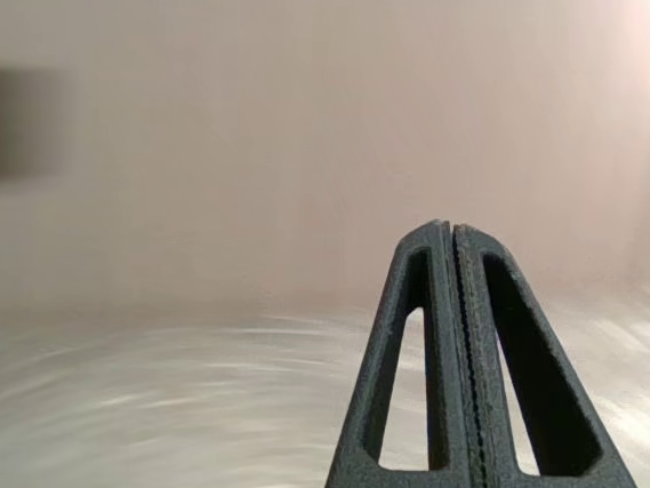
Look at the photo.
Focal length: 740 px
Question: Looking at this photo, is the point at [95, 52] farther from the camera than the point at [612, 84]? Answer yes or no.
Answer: No

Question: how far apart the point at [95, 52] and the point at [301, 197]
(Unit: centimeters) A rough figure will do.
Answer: About 24 centimeters.

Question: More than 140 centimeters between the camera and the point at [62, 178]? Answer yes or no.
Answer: No

